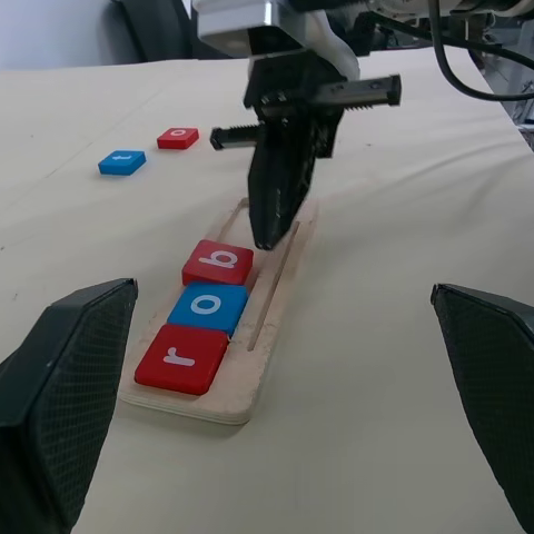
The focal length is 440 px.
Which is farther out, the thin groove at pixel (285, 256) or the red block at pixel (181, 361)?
thin groove

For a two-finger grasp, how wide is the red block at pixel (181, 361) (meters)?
0.030

